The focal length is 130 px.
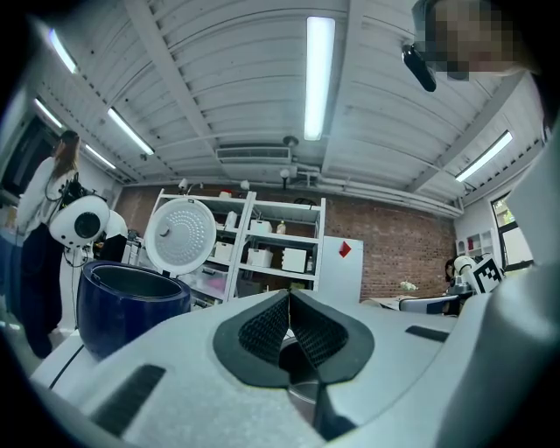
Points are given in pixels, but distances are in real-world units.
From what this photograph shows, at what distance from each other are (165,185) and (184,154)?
1.328m

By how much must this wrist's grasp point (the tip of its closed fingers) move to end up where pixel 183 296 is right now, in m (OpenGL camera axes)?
(-0.235, -0.105, -0.118)

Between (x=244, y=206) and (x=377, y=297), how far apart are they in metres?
2.572

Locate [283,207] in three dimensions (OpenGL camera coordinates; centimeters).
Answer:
(-4.3, 21.8, -173.2)

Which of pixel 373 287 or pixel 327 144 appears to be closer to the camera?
pixel 327 144

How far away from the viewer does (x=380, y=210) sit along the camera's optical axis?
7.592 ft

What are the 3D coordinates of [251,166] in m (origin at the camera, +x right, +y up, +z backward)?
(-0.578, 0.960, -2.064)

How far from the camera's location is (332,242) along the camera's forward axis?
1528 millimetres

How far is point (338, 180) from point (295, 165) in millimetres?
737

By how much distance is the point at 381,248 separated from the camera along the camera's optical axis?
6.876 feet

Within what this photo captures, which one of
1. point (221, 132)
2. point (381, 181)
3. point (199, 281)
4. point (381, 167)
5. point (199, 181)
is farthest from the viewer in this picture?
point (199, 181)

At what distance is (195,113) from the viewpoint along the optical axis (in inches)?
51.58

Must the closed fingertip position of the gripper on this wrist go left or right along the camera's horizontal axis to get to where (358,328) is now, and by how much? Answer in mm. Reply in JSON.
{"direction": "right", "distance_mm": 37}

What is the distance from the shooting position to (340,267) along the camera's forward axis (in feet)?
4.717

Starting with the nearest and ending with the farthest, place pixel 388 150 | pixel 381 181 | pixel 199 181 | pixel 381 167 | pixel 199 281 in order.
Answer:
pixel 199 281 → pixel 388 150 → pixel 381 167 → pixel 381 181 → pixel 199 181

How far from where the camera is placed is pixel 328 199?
2388 mm

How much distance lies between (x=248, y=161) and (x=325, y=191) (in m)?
1.423

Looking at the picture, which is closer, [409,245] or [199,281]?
[199,281]

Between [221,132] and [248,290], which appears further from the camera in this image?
[221,132]

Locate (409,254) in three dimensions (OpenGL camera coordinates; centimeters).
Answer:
(243.1, -59.3, -204.3)

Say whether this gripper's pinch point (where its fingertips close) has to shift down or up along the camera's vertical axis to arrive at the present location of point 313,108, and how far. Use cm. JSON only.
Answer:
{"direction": "up", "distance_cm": 114.5}

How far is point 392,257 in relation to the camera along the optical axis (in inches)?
80.28

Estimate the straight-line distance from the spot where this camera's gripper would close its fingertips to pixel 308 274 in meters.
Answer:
1.486

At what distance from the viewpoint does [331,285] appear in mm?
1380

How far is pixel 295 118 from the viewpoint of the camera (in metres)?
1.468

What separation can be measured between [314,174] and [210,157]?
2.100 meters

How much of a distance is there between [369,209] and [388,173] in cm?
77.9
